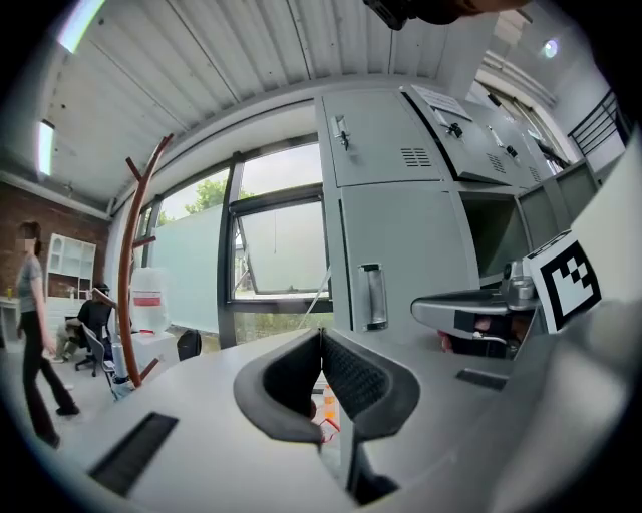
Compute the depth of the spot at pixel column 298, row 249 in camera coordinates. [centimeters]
125.4

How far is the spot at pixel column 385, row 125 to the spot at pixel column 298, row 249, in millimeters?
1043

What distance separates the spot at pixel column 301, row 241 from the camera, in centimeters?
124.6

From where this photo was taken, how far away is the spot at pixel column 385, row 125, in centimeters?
33.5

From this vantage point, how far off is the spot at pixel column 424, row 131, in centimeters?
31.1

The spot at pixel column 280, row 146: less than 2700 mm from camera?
yes

